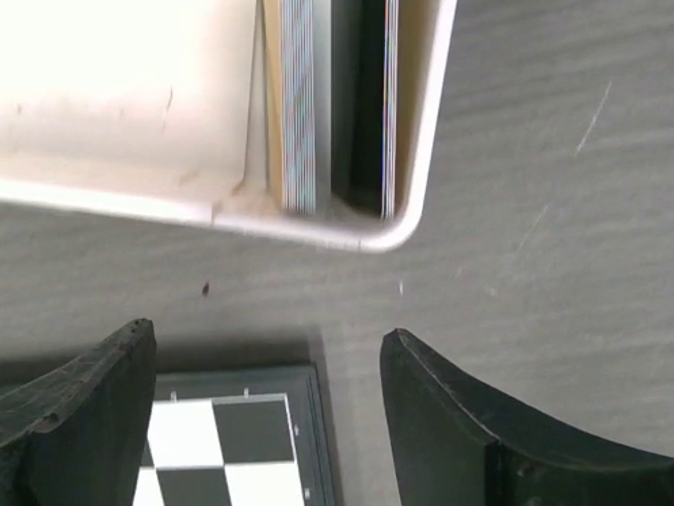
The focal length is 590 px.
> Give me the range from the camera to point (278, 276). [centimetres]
27.0 centimetres
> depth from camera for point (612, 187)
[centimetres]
25.2 centimetres
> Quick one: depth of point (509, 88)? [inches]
9.6 inches
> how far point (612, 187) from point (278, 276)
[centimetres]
14.5 centimetres
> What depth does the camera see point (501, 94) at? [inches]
9.6 inches
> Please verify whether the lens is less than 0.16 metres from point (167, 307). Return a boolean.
false
